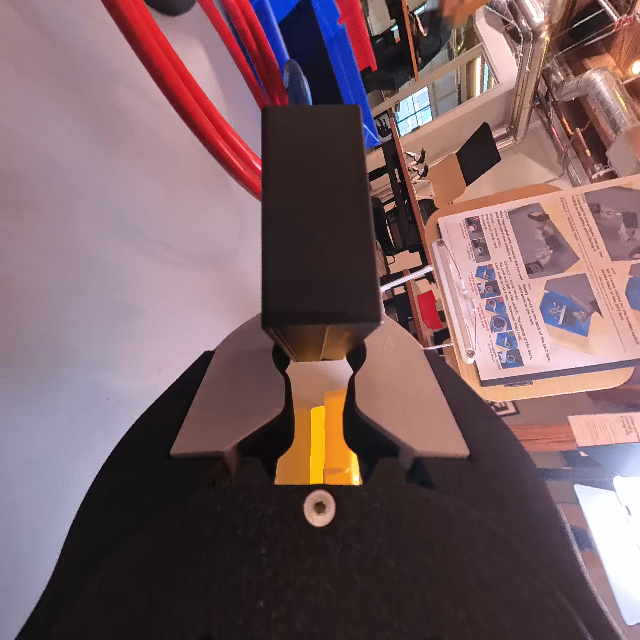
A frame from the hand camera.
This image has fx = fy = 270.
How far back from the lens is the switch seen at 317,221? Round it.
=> Maybe 6 cm.
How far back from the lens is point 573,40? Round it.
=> Maybe 338 cm.
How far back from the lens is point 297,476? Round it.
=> Maybe 23 cm.
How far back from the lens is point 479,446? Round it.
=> Maybe 6 cm.
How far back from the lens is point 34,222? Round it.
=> Maybe 12 cm.
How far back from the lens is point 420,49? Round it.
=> Maybe 272 cm.
